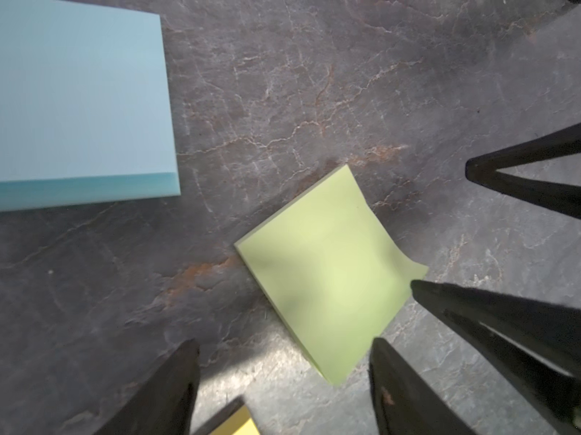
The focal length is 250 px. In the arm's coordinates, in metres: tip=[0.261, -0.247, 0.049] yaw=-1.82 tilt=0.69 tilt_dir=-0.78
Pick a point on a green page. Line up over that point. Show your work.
Green page: pixel (333, 272)
Spot straight below the gripper: (254, 326)
Offset right in the picture ≈ 0.045 m
Offset up in the picture ≈ 0.024 m
Picture right, in the arm's axes = (cos(yaw), sin(yaw)) = (cos(-1.82), sin(-1.82)) = (-0.247, -0.969)
Picture up, in the arm's axes = (-sin(yaw), cos(yaw)) = (0.969, -0.247)
Move = offset right × picture right + offset up × picture up = 0.045 × (-0.247, -0.969) + 0.024 × (0.969, -0.247) = (0.012, -0.050) m
Target = tip + move = (0.261, -0.247) + (0.012, -0.050) = (0.273, -0.297) m
Length of the move = √(0.012² + (-0.050)²) = 0.051 m
Lined up before moving (within 0.02 m)? 0.051 ≥ 0.02, so no
